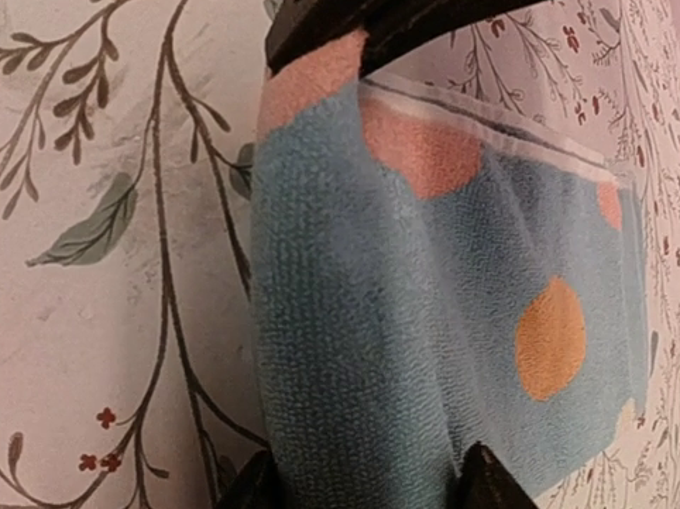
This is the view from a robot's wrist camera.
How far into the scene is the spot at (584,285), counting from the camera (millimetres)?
I'd estimate 176 millimetres.
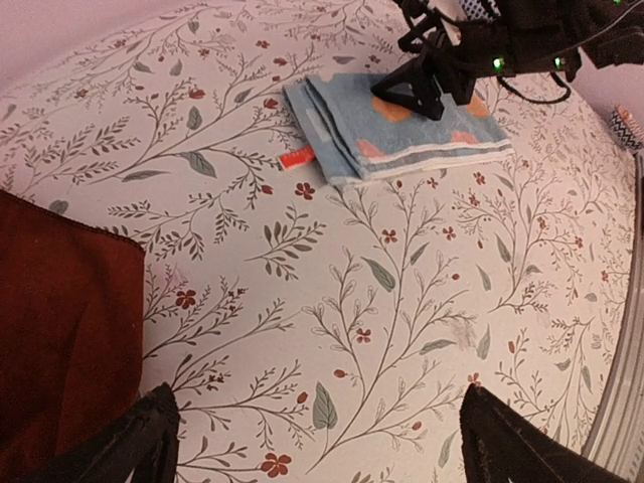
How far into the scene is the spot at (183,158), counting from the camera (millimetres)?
I'd estimate 268 millimetres.
